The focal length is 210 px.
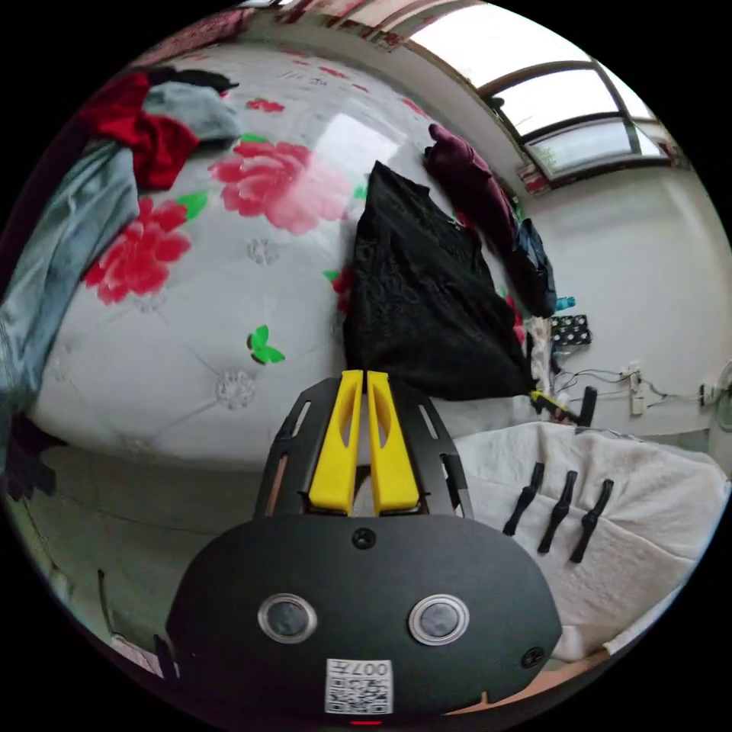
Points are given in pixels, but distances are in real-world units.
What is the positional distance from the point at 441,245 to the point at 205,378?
45.5 cm

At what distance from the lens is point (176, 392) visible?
0.139 m

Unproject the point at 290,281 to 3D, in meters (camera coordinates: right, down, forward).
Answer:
(-0.084, -0.097, 0.210)

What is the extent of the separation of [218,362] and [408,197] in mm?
428

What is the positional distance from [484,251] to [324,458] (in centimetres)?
78.1

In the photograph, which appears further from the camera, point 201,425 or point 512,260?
point 512,260

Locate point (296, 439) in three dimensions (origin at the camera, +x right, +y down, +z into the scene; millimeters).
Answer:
(-28, 26, 78)

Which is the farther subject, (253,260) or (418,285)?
(418,285)

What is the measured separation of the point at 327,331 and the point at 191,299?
144 mm

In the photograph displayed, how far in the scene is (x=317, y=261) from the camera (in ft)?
0.755

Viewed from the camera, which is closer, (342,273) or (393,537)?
(393,537)

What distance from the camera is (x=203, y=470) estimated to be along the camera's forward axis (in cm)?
14.4

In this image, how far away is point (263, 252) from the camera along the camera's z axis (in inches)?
7.66

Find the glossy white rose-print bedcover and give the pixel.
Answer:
(191,335)

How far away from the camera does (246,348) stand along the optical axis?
0.178m

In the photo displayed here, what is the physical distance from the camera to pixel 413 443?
80 mm

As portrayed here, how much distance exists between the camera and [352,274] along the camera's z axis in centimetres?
25.1

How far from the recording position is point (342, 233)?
25.4cm
